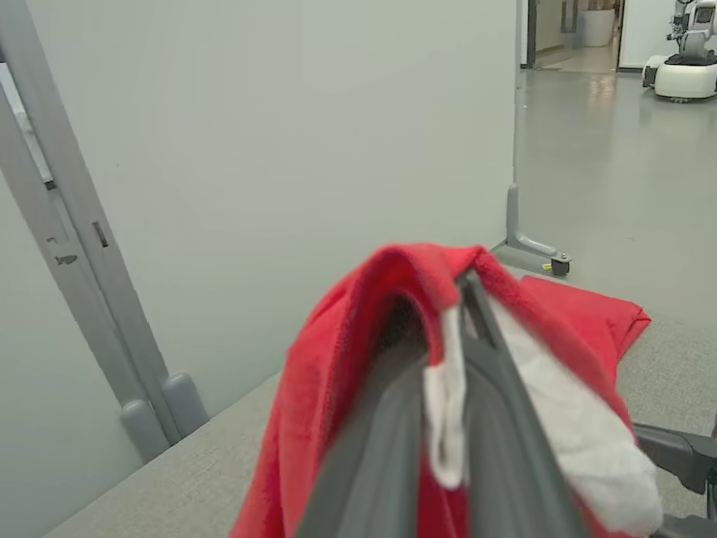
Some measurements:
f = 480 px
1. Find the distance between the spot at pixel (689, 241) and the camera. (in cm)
About 142.8 cm
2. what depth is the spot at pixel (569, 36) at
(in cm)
About 412.2 cm
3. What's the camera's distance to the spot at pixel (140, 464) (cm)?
About 74.1 cm
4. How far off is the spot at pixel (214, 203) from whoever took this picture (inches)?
About 27.6 in
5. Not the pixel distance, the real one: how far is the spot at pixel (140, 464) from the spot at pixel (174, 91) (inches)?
About 21.0 in
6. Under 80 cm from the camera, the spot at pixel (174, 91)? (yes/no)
Yes
